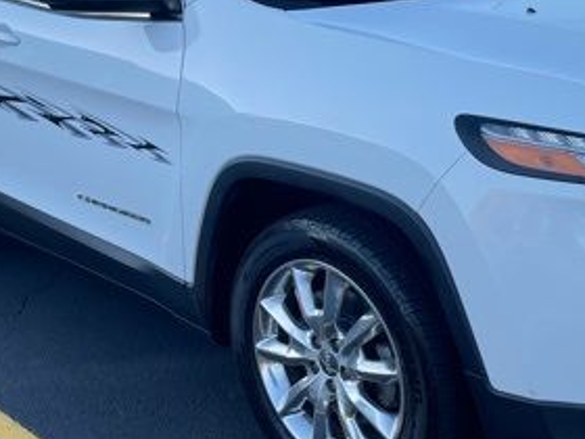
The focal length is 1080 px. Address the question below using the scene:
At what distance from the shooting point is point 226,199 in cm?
298

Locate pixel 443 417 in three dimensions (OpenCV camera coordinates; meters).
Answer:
(0.37, 0.48, 2.60)

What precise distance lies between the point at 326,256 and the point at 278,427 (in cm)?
62

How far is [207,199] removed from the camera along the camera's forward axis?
3029 millimetres

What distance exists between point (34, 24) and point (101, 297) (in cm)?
137

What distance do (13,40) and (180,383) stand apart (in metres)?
1.31

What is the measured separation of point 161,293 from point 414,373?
1041 millimetres

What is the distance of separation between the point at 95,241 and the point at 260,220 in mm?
707

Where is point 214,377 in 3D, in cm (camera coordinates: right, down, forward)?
(-27, 55, 383)

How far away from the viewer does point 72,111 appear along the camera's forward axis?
3.50 meters

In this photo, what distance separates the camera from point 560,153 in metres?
2.31

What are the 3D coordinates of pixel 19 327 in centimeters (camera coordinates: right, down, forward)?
(-107, 42, 432)

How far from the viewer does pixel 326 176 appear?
2.67m

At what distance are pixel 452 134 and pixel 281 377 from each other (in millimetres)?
992

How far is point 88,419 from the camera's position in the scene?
3575mm

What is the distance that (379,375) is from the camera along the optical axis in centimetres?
275

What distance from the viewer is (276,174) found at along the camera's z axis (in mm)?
2794

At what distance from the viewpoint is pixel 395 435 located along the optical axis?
2738 millimetres

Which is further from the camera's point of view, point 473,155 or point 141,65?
point 141,65
